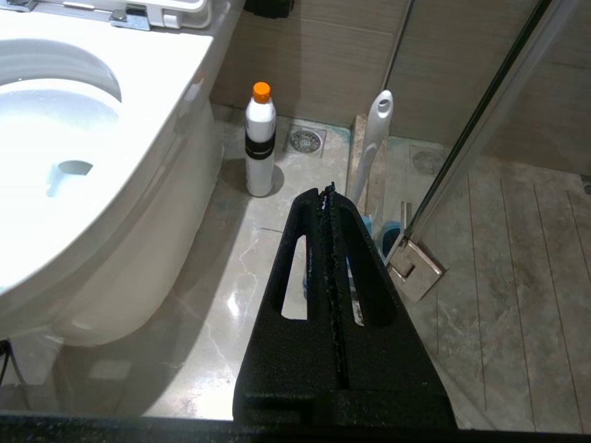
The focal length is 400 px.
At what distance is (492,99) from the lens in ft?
1.047

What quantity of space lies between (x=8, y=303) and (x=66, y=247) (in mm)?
67

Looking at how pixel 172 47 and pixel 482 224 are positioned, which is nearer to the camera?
pixel 172 47

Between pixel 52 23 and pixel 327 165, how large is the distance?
62.4 centimetres

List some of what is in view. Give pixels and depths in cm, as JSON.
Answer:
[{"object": "toilet bowl", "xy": [158, 67], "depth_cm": 50.9}]

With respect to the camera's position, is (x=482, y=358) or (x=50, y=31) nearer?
(x=50, y=31)

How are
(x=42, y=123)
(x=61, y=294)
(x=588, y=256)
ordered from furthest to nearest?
1. (x=588, y=256)
2. (x=42, y=123)
3. (x=61, y=294)

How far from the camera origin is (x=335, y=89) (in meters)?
0.960

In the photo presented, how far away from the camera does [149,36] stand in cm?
53.8

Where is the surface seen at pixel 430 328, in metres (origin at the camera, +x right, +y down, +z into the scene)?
(0.251, 0.200, 0.754)

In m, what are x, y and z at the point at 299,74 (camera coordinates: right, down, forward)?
(0.007, -0.350, 0.945)

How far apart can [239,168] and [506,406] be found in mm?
725

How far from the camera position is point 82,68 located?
1.799 ft

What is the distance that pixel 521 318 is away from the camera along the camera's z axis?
2.572 ft

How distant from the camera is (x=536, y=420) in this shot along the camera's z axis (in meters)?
0.686

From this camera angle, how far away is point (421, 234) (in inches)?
18.15

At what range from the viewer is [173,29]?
1.797 ft

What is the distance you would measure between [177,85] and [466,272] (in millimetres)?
660
